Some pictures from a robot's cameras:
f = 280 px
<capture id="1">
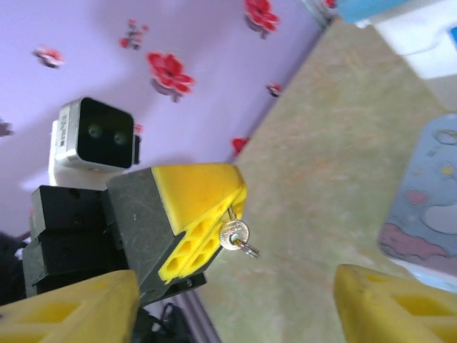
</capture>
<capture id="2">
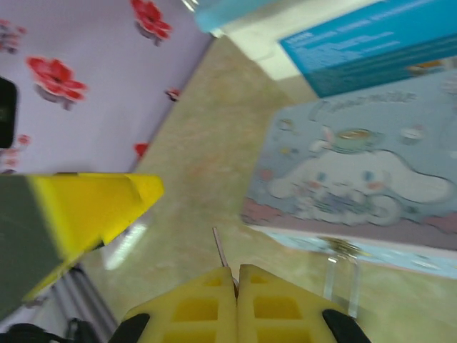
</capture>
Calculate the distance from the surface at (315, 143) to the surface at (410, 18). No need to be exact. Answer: 12 cm
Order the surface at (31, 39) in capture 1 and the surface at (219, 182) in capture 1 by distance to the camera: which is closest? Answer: The surface at (219, 182) in capture 1
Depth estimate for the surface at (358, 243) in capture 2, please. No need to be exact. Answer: 18 cm
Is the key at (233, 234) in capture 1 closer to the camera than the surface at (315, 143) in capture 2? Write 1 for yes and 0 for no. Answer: 1
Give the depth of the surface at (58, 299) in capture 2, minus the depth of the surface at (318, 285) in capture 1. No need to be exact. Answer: 25 cm
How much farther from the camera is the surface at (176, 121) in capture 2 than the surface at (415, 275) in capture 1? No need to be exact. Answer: 43 cm
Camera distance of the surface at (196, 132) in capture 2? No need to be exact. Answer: 55 cm
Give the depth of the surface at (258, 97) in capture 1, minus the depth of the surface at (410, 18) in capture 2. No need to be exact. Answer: 51 cm
